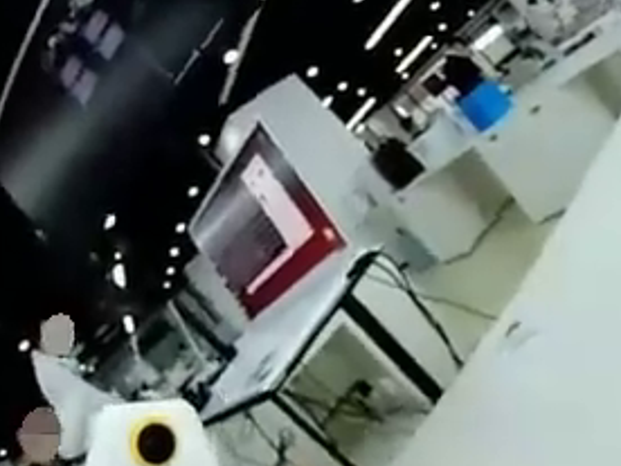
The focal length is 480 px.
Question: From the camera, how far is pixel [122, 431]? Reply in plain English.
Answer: Maybe 8.2 inches.

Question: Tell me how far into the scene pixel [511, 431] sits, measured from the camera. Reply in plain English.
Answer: It's about 14.8 inches away.

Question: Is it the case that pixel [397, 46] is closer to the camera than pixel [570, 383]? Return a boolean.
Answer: False

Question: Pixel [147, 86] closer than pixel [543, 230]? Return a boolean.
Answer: True

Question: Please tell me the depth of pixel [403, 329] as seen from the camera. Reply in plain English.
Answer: Its depth is about 84.7 inches.

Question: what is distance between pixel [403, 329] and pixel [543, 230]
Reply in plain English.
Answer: Close to 54.9 inches.

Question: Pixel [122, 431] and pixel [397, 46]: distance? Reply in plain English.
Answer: My estimate is 232.9 inches.

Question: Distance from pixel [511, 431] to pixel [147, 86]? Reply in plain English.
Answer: About 25.5 inches, straight-line.

